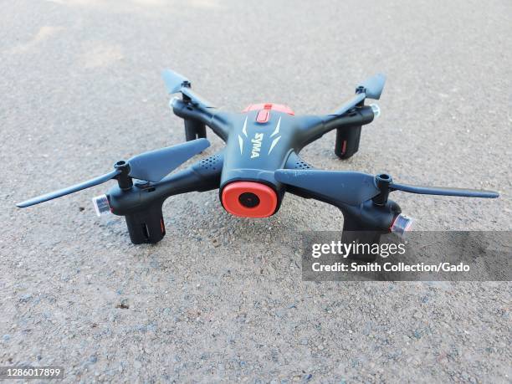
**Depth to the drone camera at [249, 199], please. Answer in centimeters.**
Roughly 37.2 cm.

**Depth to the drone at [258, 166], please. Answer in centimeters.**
Roughly 37.5 cm.

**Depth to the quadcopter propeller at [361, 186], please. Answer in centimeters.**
Roughly 35.4 cm.

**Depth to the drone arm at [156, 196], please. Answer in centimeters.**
Roughly 38.1 cm.

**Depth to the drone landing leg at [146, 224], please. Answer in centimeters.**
Roughly 39.1 cm.

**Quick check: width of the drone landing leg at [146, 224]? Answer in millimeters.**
Roughly 20 mm.

